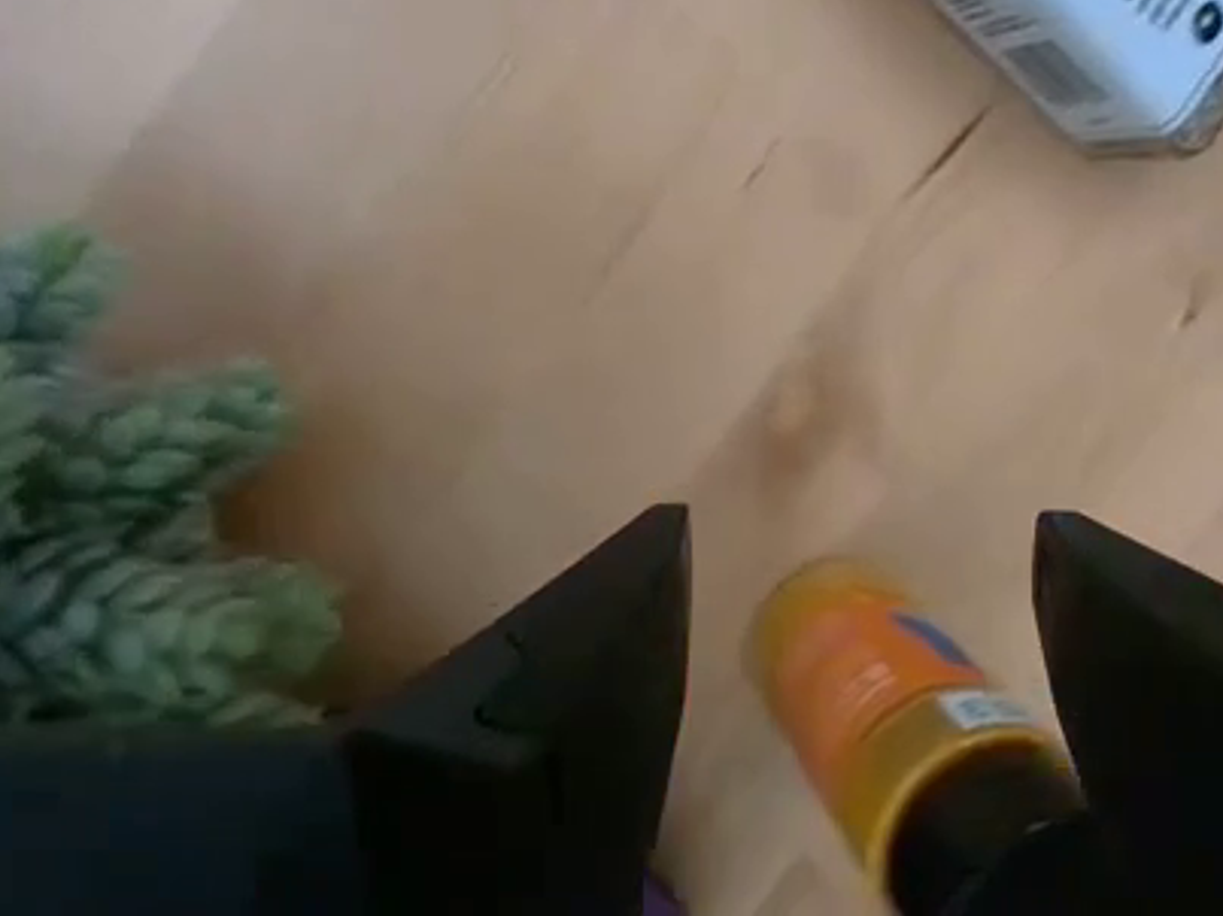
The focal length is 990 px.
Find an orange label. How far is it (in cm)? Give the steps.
Location: (866, 659)
Opposite edges: (789, 732), (932, 625)
Apparent span = sqrt((932 - 789)^2 + (732 - 625)^2) = 179 px
Physical span: about 4.2 cm
Distance = focal length * physical span / apparent span = 990 * 4.2 / 179 = 23.2 cm
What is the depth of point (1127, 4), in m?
0.208
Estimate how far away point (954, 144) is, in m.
0.251
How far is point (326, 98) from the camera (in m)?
0.208
